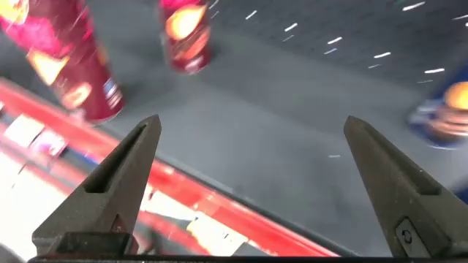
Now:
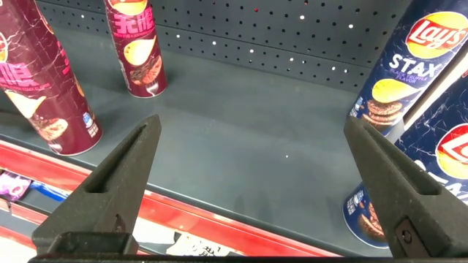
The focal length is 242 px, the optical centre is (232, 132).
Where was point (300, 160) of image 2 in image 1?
[347, 162]
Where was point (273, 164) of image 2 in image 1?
[317, 163]
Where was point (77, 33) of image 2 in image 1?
out of view
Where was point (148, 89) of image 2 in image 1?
[187, 66]
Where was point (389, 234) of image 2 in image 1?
on the gripper
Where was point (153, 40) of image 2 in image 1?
[200, 12]
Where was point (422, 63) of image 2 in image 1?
out of view
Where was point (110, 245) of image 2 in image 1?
on the gripper
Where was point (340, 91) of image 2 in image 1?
[400, 88]
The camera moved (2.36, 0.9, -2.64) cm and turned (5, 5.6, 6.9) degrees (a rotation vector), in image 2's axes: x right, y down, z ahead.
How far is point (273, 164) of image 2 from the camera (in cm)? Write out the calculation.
Match in image 1: (317, 163)
Lens distortion: small
Without the rotation = (317, 163) rotated by (-5, -5.6, -6.9) degrees = (296, 175)
Disparity in x = 296 − 273 = 23 px
Pixels from centre = 296 − 232 = 64 px
Depth = (focal length × move right − pixels from centre × move ahead) ÷ disparity = (242 × 2.36 − 64 × (-2.64)) ÷ 23 = (571.12 − (-168.96)) ÷ 23 = 740.08 ÷ 23 = 32.2 cm
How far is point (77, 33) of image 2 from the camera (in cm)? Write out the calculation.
Match in image 1: out of view, so can't triangulate
Depth ≈ 53.5 cm
